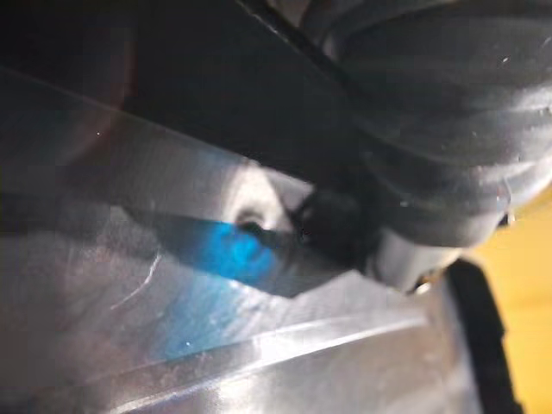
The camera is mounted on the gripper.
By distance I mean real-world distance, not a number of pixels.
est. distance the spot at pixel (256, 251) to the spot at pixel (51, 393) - 2.6 inches
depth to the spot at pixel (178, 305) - 3.2 inches
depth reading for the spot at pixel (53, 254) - 2.6 inches
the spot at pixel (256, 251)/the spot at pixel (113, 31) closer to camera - the spot at pixel (113, 31)
